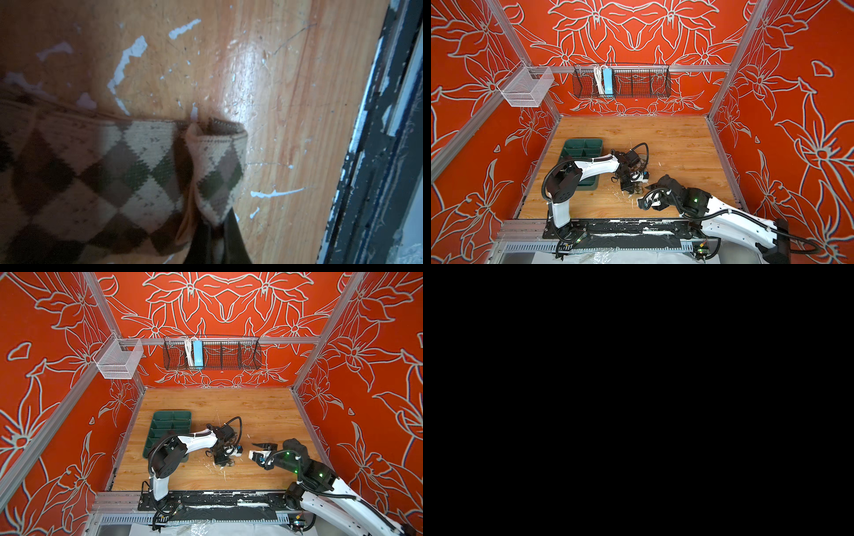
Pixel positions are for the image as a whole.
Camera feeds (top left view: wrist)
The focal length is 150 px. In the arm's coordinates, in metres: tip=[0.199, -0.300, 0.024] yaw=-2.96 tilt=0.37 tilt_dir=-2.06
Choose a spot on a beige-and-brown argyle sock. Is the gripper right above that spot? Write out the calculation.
Beige-and-brown argyle sock: at (137, 174)
Spot straight below the gripper: (209, 200)
Offset right in the image ≈ -0.041 m
Offset up in the image ≈ 0.030 m
Image right, in the arm's axes = (cos(yaw), sin(yaw)) = (cos(-2.96), sin(-2.96)) = (-0.984, -0.181)
Image up, in the arm's axes = (-sin(yaw), cos(yaw)) = (0.181, -0.984)
Move = offset right * image right + offset up * image up = -0.041 * (-0.984, -0.181) + 0.030 * (0.181, -0.984) = (0.046, -0.022) m
Target = tip + move = (0.199, -0.300) + (0.046, -0.022) = (0.245, -0.322) m
Distance to move = sqrt(0.046^2 + (-0.022)^2) = 0.051 m
Lined up (within 0.02 m)? 0.051 >= 0.02, so no
